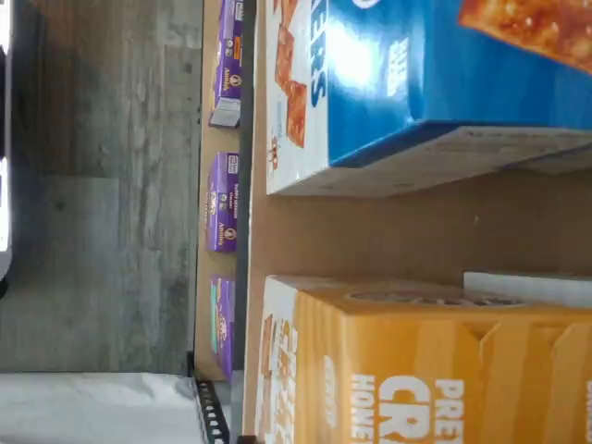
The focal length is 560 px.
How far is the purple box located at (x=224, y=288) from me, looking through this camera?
It's about 31.6 inches away.
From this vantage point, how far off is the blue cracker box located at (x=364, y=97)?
About 6.4 inches from the camera.
